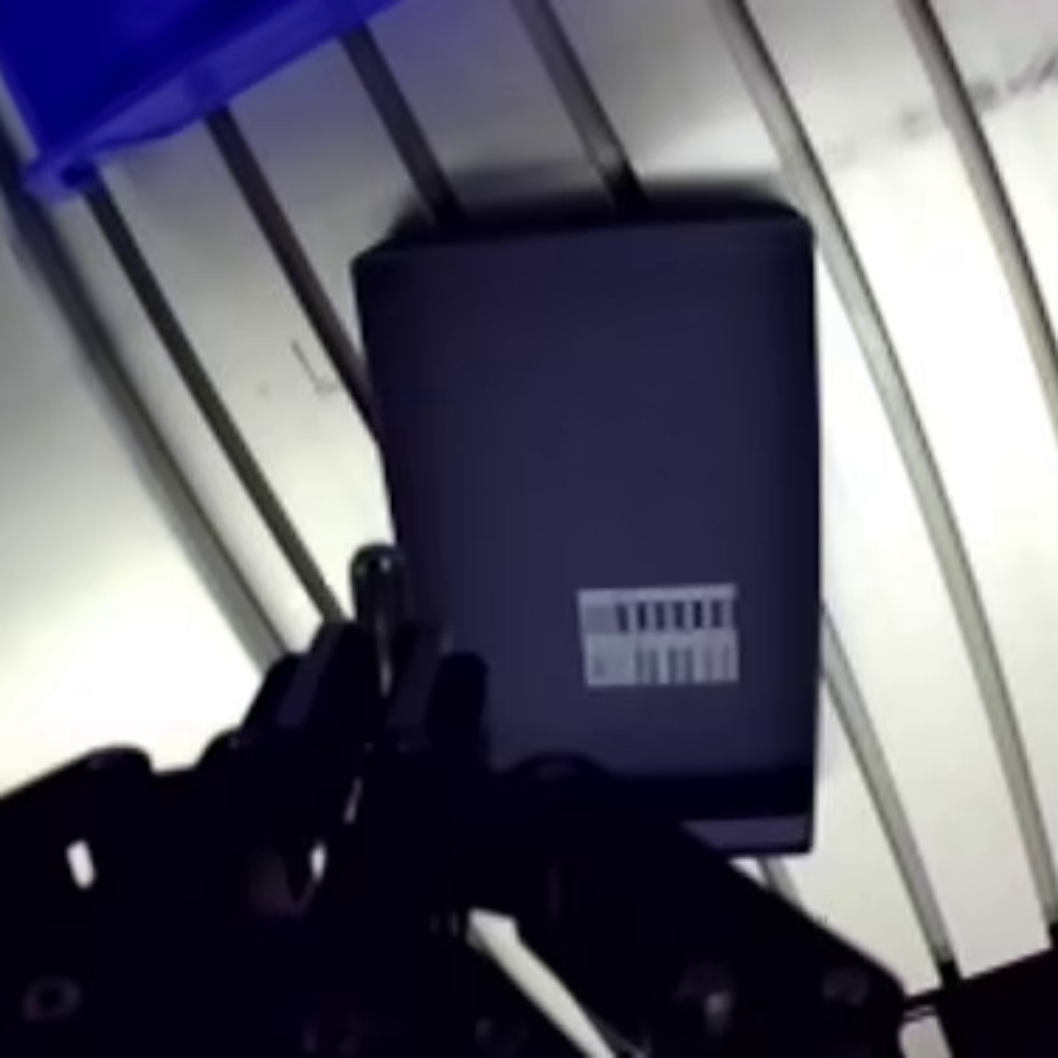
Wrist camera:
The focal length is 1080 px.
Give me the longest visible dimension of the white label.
5.1 cm

